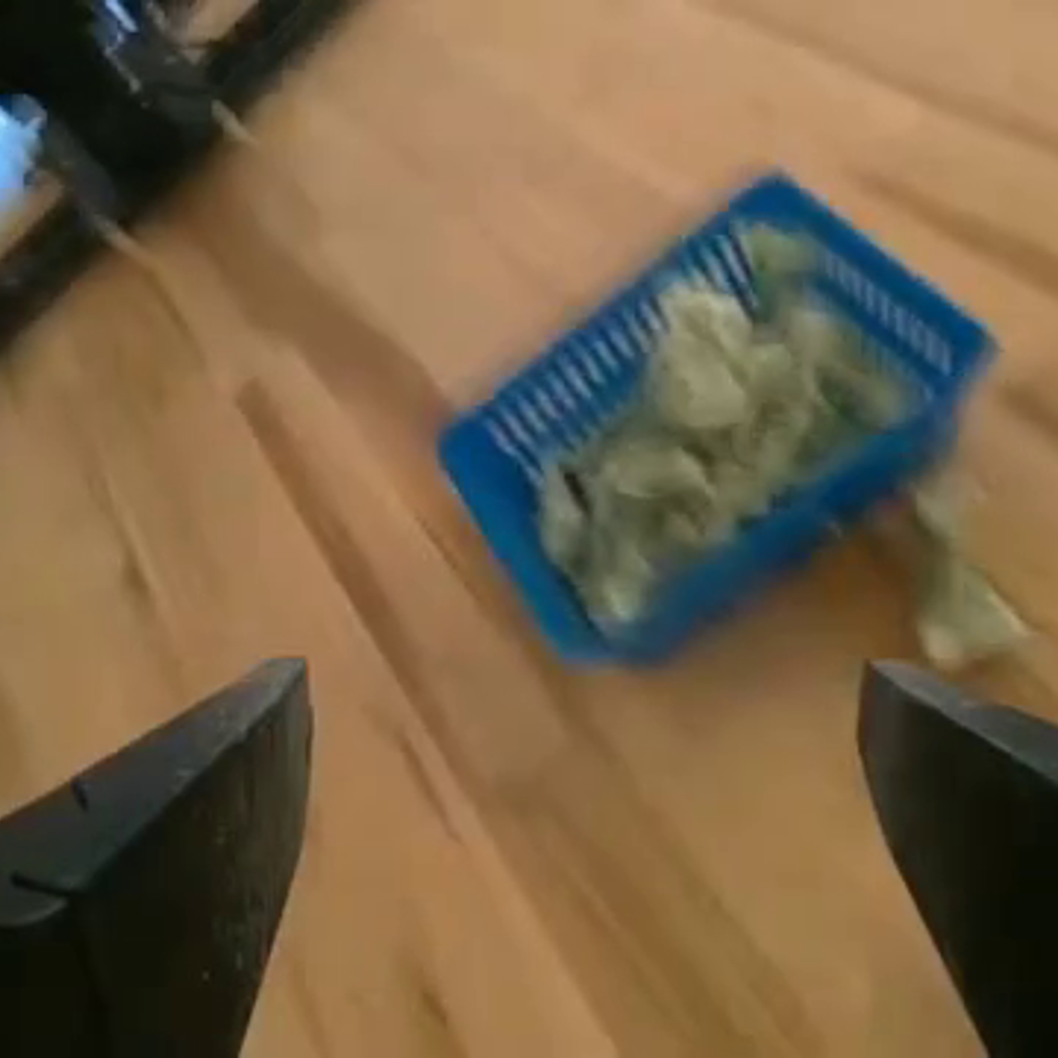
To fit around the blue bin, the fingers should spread 0.155 m.
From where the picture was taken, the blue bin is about 0.353 m away.
